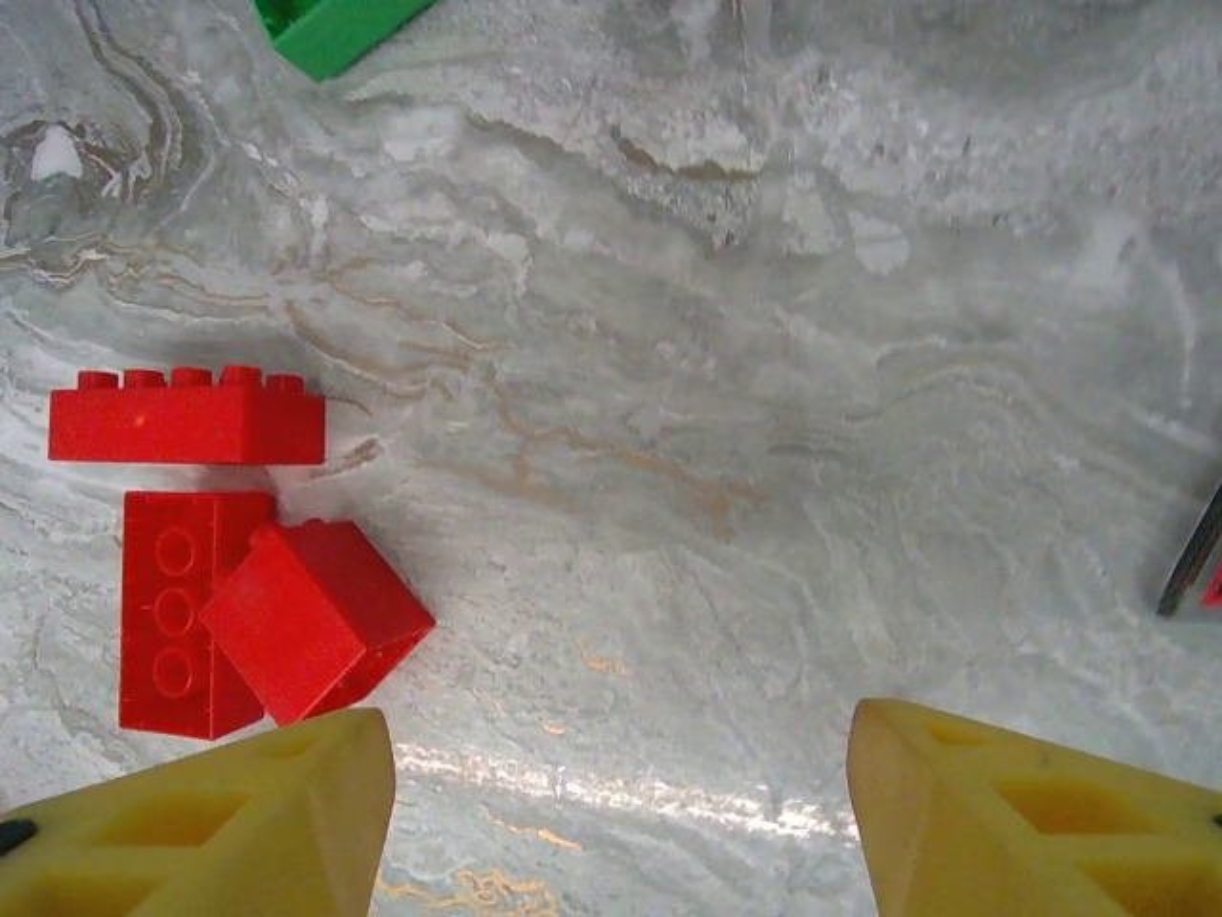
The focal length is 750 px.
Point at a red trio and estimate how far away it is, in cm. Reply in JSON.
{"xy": [186, 417], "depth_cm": 18.4}
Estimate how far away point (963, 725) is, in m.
0.082
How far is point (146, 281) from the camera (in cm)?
22.8
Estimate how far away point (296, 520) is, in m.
0.211
